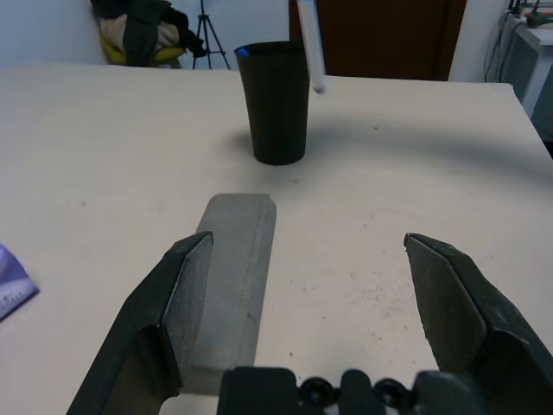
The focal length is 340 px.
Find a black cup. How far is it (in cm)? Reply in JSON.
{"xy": [273, 67], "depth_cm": 30.5}
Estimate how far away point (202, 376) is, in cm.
16.7
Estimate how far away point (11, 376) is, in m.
0.189
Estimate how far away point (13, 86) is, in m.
0.747
